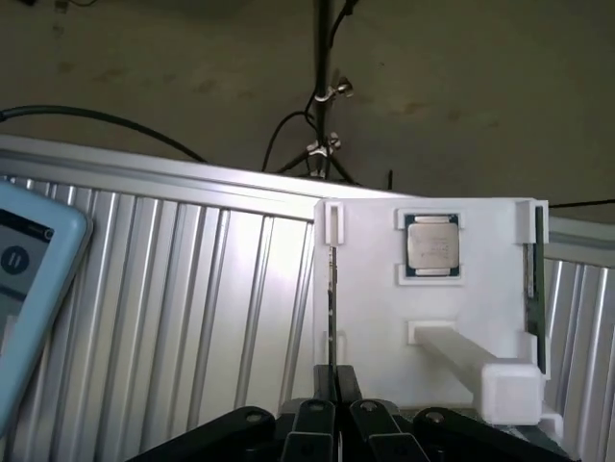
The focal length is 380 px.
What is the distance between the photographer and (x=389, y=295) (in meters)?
0.326

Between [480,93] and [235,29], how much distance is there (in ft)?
2.714

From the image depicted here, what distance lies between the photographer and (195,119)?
121.6 centimetres

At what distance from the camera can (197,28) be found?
1239 millimetres

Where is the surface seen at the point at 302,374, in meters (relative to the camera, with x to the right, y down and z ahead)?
(-0.004, 0.124, 0.335)

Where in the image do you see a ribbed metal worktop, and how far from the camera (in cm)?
[193, 297], 33.8 cm

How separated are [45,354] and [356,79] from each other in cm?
114.5

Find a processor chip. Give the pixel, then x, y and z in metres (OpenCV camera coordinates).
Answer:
(431,243), at (0.104, 0.007, 0.314)

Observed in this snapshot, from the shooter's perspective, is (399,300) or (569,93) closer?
(399,300)

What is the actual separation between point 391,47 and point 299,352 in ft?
3.855

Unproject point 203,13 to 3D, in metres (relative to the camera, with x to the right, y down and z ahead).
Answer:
(-0.343, -0.733, 1.241)

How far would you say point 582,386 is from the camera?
329mm

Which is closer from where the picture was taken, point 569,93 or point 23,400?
point 23,400

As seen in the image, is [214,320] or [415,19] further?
[415,19]

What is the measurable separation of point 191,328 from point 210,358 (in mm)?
32

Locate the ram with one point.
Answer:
(332,308)

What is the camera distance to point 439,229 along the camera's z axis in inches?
12.40

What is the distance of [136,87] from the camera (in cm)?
122.6

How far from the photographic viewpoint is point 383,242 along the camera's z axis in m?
0.328

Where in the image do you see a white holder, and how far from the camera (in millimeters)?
[433,384], 323 millimeters

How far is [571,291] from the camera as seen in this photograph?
0.332 m
